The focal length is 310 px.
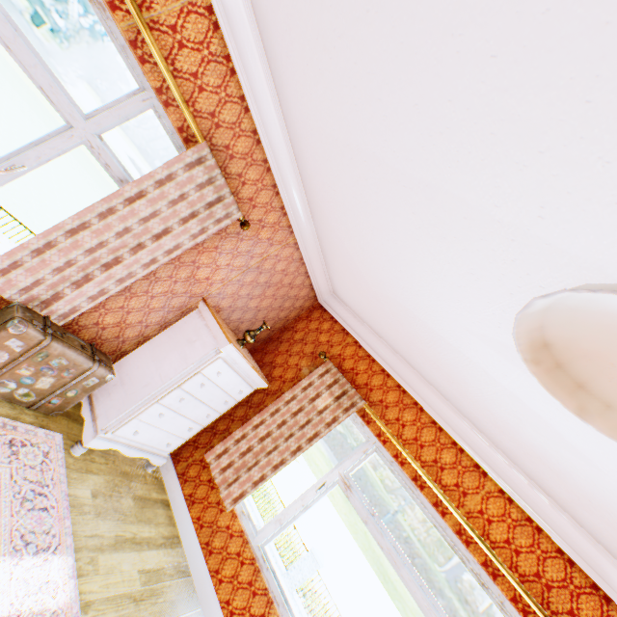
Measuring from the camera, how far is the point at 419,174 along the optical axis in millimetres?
1750

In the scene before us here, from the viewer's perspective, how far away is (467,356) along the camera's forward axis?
8.23ft

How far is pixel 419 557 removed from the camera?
56.9 metres

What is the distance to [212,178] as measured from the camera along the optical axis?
8.63ft

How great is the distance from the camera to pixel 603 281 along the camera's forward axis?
1255 millimetres

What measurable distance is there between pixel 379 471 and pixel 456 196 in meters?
74.2

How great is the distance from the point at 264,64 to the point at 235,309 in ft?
8.16

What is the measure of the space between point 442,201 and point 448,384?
6.83 feet

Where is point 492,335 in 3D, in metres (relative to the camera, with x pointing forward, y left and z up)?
(2.07, -1.23, -0.18)

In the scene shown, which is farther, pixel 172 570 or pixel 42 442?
pixel 172 570

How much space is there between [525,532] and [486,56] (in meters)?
3.56

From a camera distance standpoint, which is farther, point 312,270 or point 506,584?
point 312,270

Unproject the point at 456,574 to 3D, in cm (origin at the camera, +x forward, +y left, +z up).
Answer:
(5397, -2589, -4646)

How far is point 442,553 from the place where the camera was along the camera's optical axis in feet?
184

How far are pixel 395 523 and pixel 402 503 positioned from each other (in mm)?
3690

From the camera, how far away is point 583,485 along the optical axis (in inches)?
87.7

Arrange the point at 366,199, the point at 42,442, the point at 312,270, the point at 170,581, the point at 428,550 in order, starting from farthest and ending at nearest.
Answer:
the point at 428,550 > the point at 312,270 > the point at 170,581 > the point at 42,442 > the point at 366,199

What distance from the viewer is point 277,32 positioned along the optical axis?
205cm

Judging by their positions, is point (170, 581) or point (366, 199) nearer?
point (366, 199)

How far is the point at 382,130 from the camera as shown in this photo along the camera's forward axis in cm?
179

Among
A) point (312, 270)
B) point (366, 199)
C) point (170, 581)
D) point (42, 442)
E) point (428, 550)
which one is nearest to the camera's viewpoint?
point (366, 199)

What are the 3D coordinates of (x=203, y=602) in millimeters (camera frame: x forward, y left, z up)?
(2988, 1013, -2844)

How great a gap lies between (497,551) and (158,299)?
393cm
